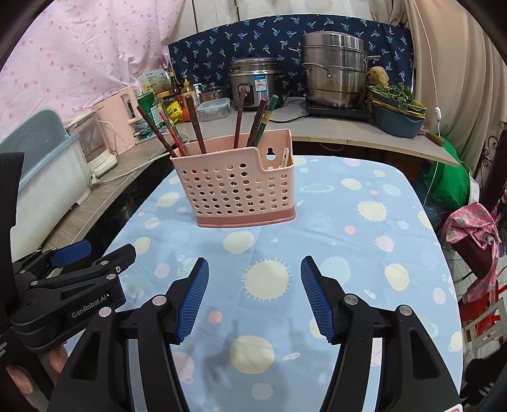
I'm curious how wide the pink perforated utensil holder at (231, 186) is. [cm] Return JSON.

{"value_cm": 17.9}

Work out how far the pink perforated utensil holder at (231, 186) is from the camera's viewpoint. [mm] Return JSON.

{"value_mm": 299}

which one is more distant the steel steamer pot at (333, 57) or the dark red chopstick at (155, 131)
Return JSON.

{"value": "steel steamer pot"}

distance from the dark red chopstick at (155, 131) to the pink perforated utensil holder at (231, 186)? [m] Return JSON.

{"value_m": 0.149}

